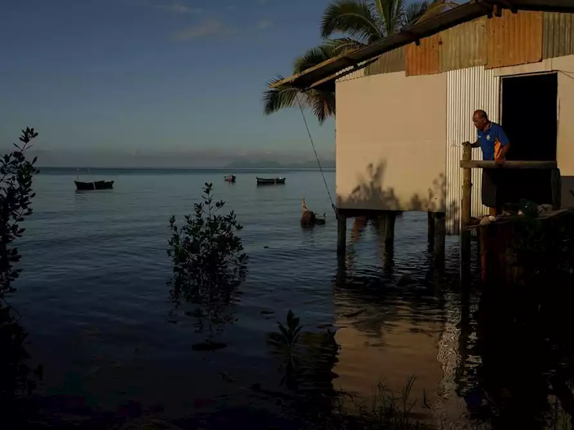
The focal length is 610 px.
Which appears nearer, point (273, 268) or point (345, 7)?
point (273, 268)

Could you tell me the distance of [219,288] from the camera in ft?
51.7

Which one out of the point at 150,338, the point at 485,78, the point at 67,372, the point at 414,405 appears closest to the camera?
the point at 414,405

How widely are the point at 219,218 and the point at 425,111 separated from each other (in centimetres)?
629

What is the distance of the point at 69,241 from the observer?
88.1 ft

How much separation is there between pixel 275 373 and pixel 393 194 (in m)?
8.83

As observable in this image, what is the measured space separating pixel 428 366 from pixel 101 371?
16.6 ft

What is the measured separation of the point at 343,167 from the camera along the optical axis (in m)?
18.3

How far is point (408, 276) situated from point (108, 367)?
945 centimetres

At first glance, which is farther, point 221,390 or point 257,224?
point 257,224

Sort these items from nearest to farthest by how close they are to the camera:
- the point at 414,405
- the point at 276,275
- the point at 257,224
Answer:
the point at 414,405 < the point at 276,275 < the point at 257,224

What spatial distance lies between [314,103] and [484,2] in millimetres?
21584

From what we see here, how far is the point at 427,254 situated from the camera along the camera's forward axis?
72.2ft

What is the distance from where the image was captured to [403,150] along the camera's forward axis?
16.8 metres

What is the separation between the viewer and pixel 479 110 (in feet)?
40.6

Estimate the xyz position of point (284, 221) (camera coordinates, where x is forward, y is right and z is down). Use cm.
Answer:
(3682, -13, 39)

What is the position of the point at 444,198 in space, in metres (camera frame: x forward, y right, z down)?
(16.03, 4.17, -0.44)

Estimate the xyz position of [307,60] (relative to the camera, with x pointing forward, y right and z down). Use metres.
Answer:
(32.64, 1.13, -8.30)

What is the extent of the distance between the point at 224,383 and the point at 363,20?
77.9 feet

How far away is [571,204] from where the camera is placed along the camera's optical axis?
1390 centimetres

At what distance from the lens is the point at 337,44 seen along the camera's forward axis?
3171cm

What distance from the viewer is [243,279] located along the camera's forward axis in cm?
1720

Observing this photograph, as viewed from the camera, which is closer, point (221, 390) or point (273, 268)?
point (221, 390)
